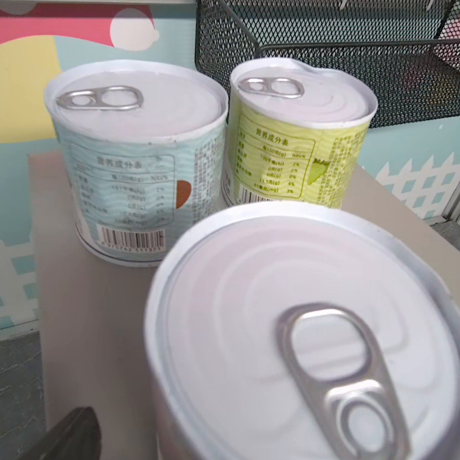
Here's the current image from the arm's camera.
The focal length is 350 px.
Measured along its longest side, the light blue can @ [139, 115] is about 9 cm.
Measured across, the light blue can @ [139, 115] comes to 6 cm.
The yellow-green can @ [301, 110] is at a depth of 16 cm.
A straight line from the yellow-green can @ [301, 110] to the pink-labelled can @ [315, 357] would be 12 cm long.
